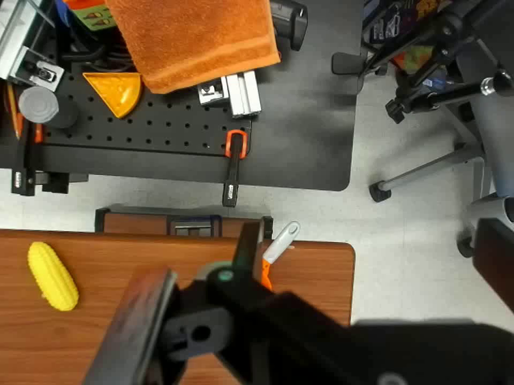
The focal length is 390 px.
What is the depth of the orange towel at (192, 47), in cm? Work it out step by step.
Real size ~ 17.5 cm
Edge pixels: (126, 47), (276, 47)
Size in the image = 276 - 126 = 150 px
Depth = focal length * real size / size in the image = 390 * 17.5 / 150 = 45.5 cm
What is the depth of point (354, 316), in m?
1.39
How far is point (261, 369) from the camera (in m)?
0.10
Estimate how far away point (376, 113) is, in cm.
134.2
